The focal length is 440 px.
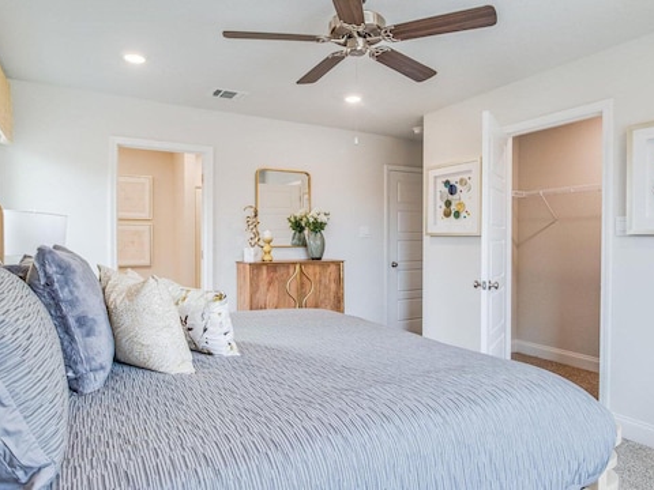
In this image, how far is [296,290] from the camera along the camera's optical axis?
13.6 feet

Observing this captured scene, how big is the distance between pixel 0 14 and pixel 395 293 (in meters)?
4.22

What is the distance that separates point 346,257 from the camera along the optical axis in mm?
4835

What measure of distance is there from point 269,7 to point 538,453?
7.40ft

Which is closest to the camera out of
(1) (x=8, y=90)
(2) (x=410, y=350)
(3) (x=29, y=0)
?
(2) (x=410, y=350)

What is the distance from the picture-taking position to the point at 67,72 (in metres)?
3.16

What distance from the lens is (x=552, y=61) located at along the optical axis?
9.75 ft

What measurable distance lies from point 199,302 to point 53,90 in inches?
110

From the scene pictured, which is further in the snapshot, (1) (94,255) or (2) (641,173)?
(1) (94,255)

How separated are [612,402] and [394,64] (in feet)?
8.00

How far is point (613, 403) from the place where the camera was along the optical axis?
109 inches

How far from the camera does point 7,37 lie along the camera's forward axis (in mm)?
2612

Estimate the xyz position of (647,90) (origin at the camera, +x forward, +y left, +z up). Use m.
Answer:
(2.60, -1.86, 0.90)

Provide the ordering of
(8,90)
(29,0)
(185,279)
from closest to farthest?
(29,0) < (8,90) < (185,279)

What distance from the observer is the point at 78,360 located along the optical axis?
1.21m

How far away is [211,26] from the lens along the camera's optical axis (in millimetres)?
2480

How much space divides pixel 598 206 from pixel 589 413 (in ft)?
10.3

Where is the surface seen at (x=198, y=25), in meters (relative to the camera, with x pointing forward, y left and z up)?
(2.46, 0.72, 1.23)

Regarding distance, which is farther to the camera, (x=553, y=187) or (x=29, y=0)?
(x=553, y=187)

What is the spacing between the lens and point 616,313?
275 cm

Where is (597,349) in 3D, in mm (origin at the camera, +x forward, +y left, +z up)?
(3957, -2394, -925)

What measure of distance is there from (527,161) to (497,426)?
3.89 meters

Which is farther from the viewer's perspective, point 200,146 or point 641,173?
point 200,146
